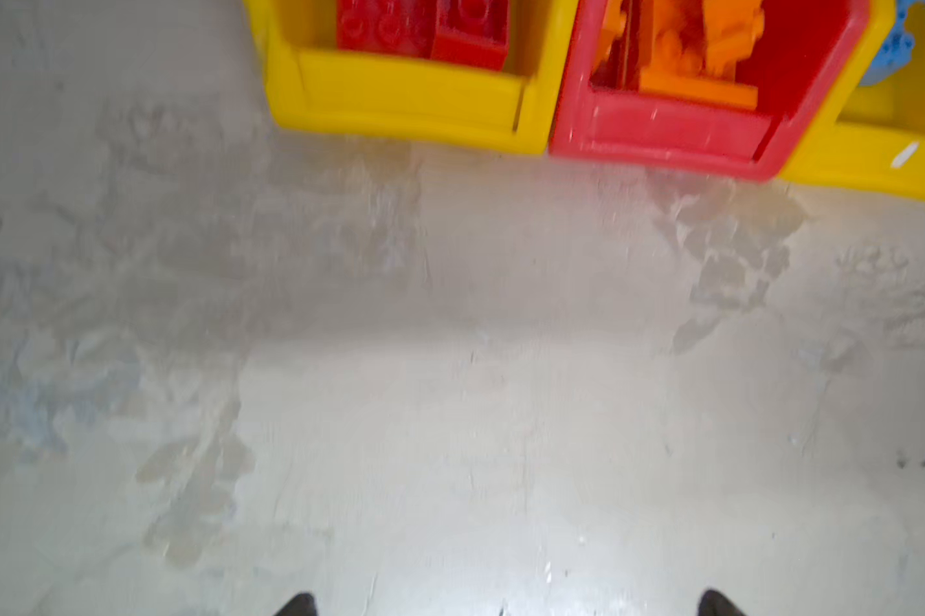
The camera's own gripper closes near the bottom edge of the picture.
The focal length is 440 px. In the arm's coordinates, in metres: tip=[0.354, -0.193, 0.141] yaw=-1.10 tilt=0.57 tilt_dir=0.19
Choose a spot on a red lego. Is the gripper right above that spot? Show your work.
Red lego: at (472, 12)
Spot straight below the gripper: (455, 491)
Gap right in the picture ~ 0.003 m
Gap up in the picture ~ 0.199 m
Picture right, in the arm's axes = (cos(yaw), sin(yaw)) = (cos(-1.10), sin(-1.10)) = (0.454, -0.891)
Picture up, in the arm's axes = (-sin(yaw), cos(yaw)) = (0.891, 0.454)
Move = gap right * picture right + gap up * picture up = 0.003 * (0.454, -0.891) + 0.199 * (0.891, 0.454) = (0.179, 0.088) m
New position = tip + move = (0.354, -0.193) + (0.179, 0.088) = (0.533, -0.105) m
Distance to move = sqrt(0.179**2 + 0.088**2) = 0.199 m
Lined up (within 0.02 m)? 0.199 >= 0.02, so no
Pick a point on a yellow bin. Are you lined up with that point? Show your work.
Yellow bin: at (333, 90)
Spot straight below the gripper: (455, 491)
Gap right in the picture ~ -0.055 m
Gap up in the picture ~ 0.161 m
Picture right, in the arm's axes = (cos(yaw), sin(yaw)) = (cos(-1.10), sin(-1.10)) = (0.454, -0.891)
Picture up, in the arm's axes = (-sin(yaw), cos(yaw)) = (0.891, 0.454)
Move = gap right * picture right + gap up * picture up = -0.055 * (0.454, -0.891) + 0.161 * (0.891, 0.454) = (0.118, 0.122) m
New position = tip + move = (0.354, -0.193) + (0.118, 0.122) = (0.472, -0.071) m
Distance to move = sqrt(0.118**2 + 0.122**2) = 0.170 m
Lined up (within 0.02 m)? 0.170 >= 0.02, so no
